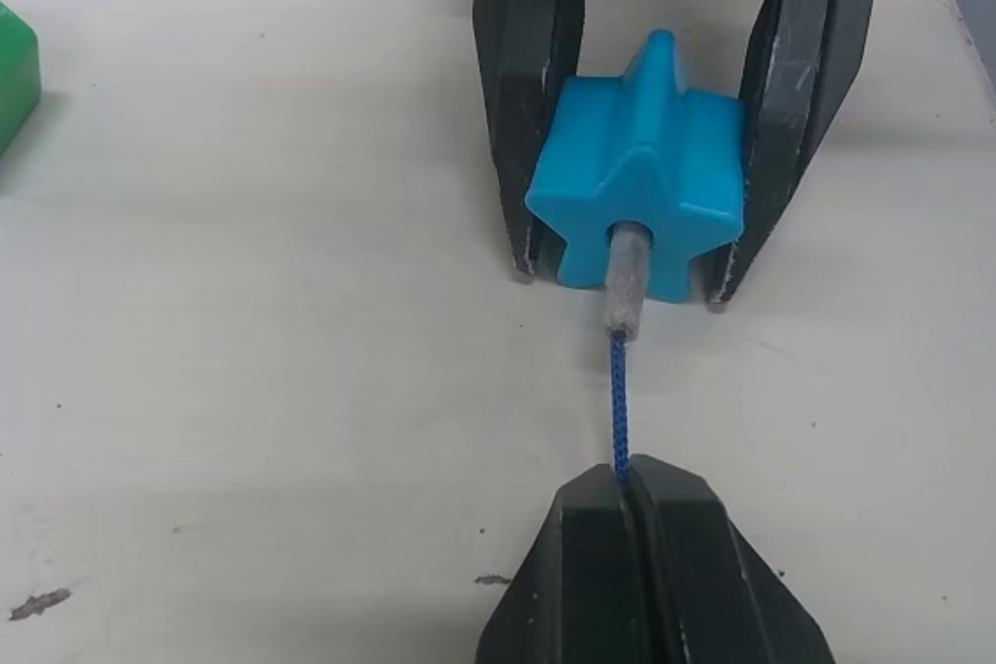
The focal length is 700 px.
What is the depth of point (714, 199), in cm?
10.1
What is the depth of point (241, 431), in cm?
10.6
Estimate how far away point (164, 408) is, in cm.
10.7
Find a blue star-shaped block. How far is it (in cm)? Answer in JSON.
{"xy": [642, 148], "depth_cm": 9.5}
